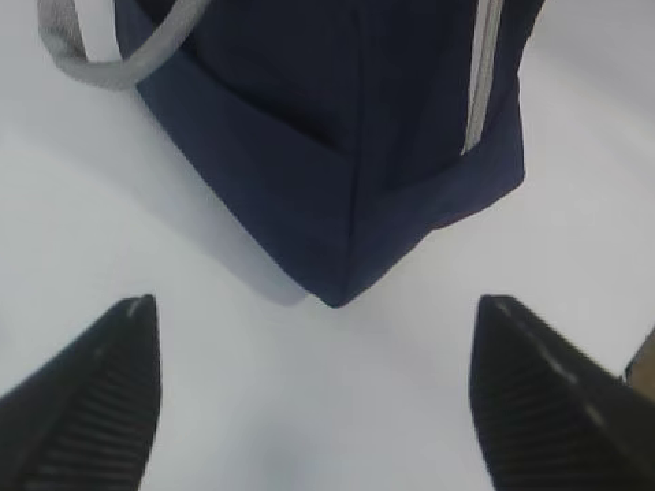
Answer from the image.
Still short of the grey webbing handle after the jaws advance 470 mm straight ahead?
no
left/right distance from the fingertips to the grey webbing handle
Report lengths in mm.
left 127 mm
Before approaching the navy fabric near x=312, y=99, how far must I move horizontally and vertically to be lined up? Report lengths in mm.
left 1 mm and up 8 mm
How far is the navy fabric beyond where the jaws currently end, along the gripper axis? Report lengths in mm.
135 mm
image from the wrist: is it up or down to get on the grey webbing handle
up
